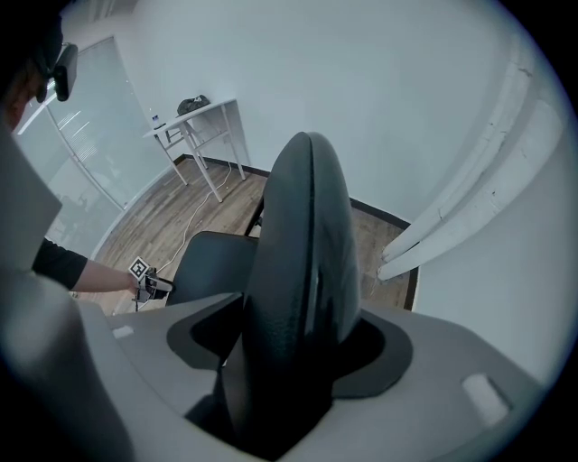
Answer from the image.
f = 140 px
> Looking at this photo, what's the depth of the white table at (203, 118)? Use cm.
107.1
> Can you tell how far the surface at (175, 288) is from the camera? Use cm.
39.7
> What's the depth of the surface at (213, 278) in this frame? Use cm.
42.0
